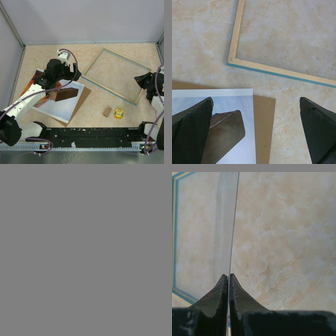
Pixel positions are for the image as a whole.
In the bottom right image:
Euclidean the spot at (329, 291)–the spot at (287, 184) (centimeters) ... 14.9
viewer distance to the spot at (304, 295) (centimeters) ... 21.4
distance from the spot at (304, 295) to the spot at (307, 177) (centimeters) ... 14.9
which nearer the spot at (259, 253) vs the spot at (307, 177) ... spot at (307, 177)
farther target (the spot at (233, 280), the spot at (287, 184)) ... spot at (287, 184)
